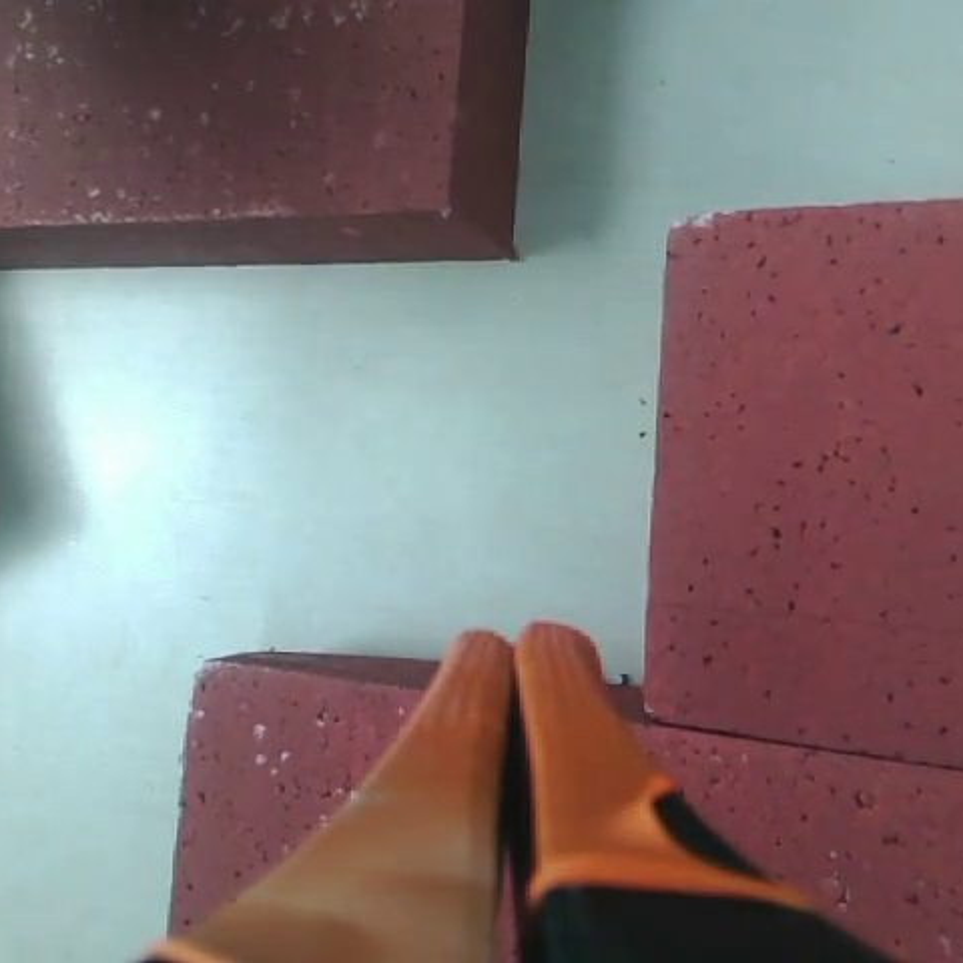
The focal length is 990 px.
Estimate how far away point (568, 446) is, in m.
0.29
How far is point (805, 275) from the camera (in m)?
0.22
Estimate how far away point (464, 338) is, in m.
0.31
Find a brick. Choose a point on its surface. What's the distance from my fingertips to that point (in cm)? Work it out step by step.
Where the fingertips would meet: at (518, 701), depth: about 12.0 cm
Brick: at (911, 526), depth: about 20.8 cm
Forward = object depth - fingertip depth = 20.8 - 12.0 = 8.8 cm
Right of the fingertips: about 8.2 cm
Down from the fingertips: about -1.4 cm
Total distance = sqrt(forward^2 + right^2 + down^2) = sqrt(8.8^2 + 8.2^2 + (-1.4)^2) = 12.1 cm
